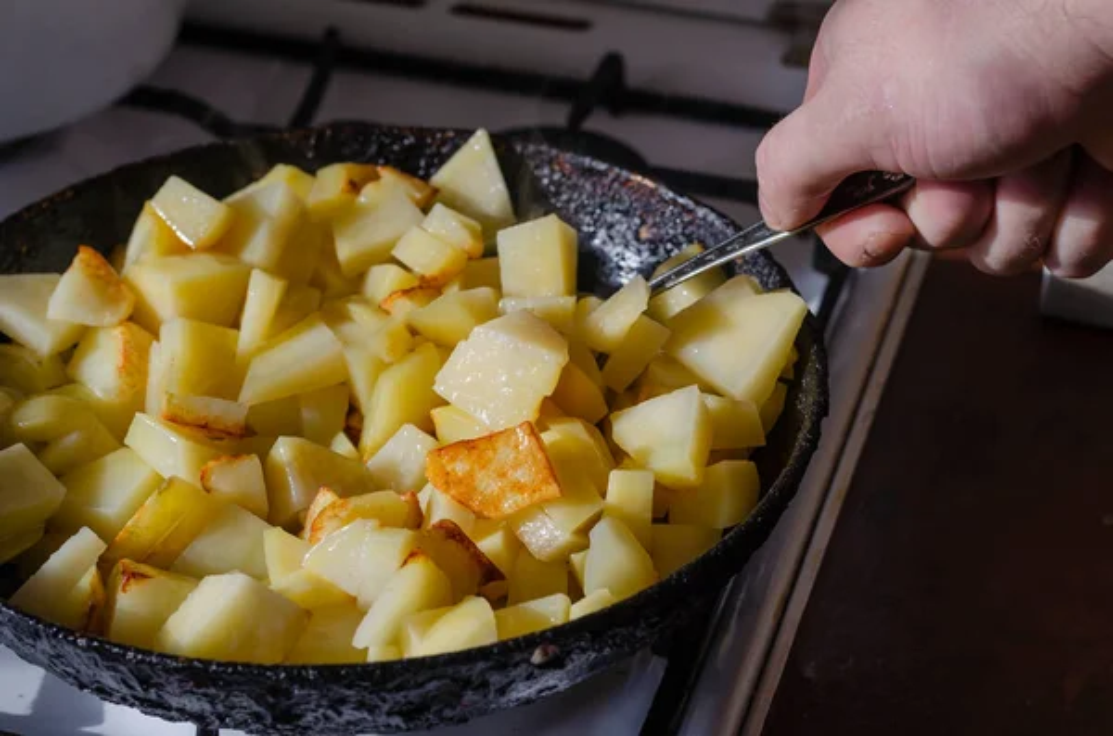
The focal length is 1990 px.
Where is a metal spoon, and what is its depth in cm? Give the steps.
Position in the image: (770, 236)
Edge pixels: (650, 286), (909, 177)
Size in the image = sqrt((909 - 650)^2 + (286 - 177)^2) = 281 px
Actual size: about 7.8 cm
Depth = focal length * actual size / size in the image = 1990 * 7.8 / 281 = 55.2 cm
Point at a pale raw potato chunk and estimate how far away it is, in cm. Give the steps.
Position in the image: (232, 621)
Edge pixels: (162, 627), (307, 620)
Size in the image = sqrt((307 - 162)^2 + (627 - 620)^2) = 145 px
Actual size: about 3.8 cm
Depth = focal length * actual size / size in the image = 1990 * 3.8 / 145 = 52.2 cm
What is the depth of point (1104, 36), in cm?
47.2
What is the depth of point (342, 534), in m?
0.533
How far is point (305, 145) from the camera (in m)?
0.690
